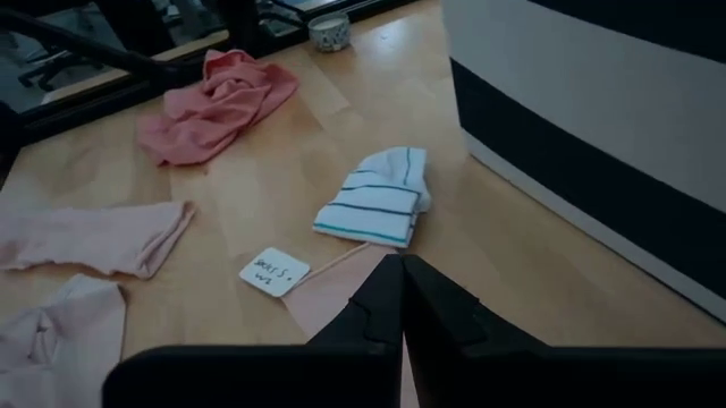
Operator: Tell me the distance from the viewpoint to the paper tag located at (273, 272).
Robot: Around 28.1 cm
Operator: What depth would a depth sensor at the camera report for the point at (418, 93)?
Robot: Around 42.1 cm
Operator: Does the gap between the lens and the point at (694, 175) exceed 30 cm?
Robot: No
